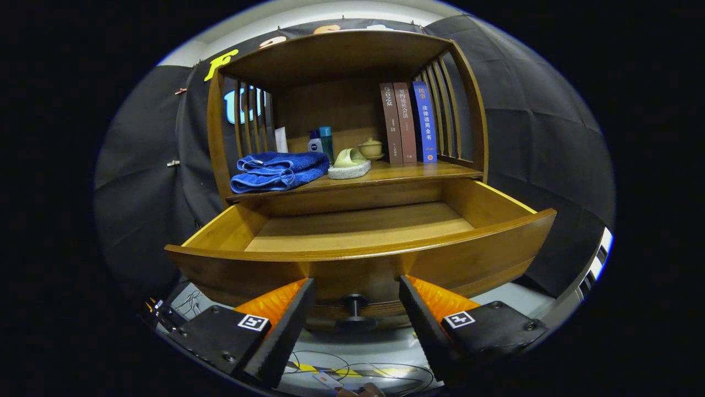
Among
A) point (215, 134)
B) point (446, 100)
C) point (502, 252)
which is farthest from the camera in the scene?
point (446, 100)

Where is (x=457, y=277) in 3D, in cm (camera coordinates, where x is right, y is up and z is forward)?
(9.2, -7.4, 13.3)

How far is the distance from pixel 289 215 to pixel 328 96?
48.3 cm

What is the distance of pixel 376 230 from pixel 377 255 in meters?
0.24

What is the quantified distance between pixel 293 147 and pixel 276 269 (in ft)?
1.92

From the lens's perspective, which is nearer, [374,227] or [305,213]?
[374,227]

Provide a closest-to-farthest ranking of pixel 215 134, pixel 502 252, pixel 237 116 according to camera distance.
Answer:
pixel 502 252
pixel 215 134
pixel 237 116

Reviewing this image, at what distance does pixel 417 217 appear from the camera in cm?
39.2

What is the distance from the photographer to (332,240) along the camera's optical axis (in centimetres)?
34.4

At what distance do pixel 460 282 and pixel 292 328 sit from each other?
0.489ft

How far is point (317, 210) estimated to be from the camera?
45.6 centimetres

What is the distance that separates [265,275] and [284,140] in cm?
51.0

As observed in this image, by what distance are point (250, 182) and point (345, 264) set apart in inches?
10.99

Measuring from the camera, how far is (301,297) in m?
0.10

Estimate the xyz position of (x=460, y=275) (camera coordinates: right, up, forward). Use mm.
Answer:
(94, -72, 132)

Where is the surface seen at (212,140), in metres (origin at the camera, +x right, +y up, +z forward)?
(-0.292, 0.151, 0.254)

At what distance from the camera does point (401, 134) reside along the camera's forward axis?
43.2cm

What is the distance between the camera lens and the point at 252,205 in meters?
0.38

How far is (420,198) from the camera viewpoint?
0.45 meters

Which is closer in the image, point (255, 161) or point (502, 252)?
point (502, 252)

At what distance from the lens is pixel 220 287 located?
0.14 m

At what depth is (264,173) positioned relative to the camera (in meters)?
0.31

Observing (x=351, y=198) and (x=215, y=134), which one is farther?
(x=351, y=198)
